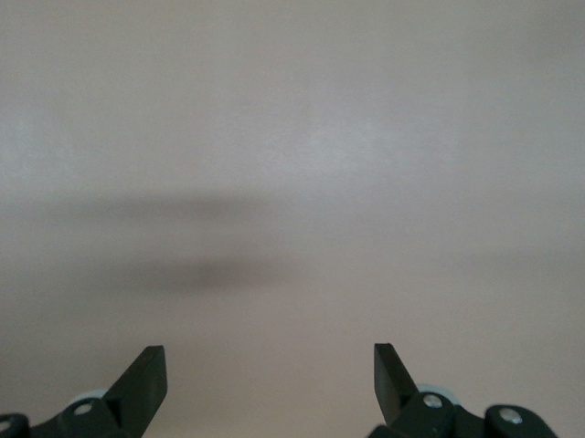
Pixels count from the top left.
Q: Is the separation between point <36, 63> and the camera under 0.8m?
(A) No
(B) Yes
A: (B)
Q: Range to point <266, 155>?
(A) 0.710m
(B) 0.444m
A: (B)
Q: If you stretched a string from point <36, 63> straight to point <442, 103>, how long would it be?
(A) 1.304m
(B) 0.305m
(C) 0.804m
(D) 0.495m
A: (D)
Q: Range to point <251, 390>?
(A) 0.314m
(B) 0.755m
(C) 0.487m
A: (C)
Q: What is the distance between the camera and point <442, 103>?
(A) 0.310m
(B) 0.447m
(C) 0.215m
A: (B)
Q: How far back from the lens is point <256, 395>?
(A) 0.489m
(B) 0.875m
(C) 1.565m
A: (A)
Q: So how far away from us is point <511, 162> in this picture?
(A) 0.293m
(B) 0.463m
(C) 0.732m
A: (B)
